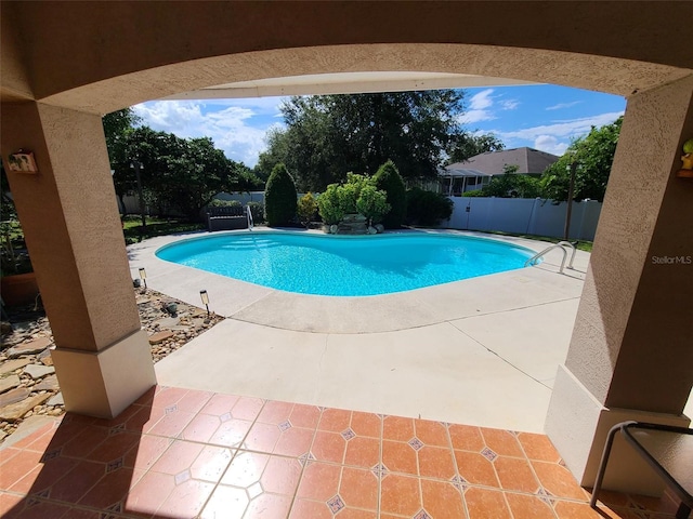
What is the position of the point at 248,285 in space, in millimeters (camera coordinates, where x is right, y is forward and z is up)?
(-2020, 5836, -547)

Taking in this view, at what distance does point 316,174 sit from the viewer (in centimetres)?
1838

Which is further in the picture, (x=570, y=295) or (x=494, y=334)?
(x=570, y=295)

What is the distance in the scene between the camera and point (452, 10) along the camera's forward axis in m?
1.43

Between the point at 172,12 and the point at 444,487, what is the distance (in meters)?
3.42

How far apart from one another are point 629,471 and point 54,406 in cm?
476

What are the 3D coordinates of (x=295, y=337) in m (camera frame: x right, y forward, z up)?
(-0.70, 3.83, -1.06)

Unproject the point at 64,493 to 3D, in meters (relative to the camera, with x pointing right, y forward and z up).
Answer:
(-1.91, 1.91, -1.58)

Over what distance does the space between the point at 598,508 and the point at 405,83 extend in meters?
4.64

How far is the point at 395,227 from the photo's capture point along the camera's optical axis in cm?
1478

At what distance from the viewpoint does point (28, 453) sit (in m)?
2.21

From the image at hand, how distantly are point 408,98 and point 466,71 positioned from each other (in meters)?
17.5

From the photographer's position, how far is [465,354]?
3490mm

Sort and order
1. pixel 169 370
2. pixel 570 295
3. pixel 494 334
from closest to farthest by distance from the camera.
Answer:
pixel 169 370 < pixel 494 334 < pixel 570 295

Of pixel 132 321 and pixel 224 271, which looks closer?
pixel 132 321

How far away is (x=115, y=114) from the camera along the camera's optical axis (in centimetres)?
879

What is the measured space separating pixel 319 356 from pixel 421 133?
55.1ft

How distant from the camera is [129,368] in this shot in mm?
2648

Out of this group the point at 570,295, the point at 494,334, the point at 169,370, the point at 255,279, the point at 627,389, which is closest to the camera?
the point at 627,389

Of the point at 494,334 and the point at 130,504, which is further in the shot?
the point at 494,334

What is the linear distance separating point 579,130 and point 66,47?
59.7 feet

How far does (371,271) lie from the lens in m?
9.22

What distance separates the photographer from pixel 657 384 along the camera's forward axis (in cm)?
171
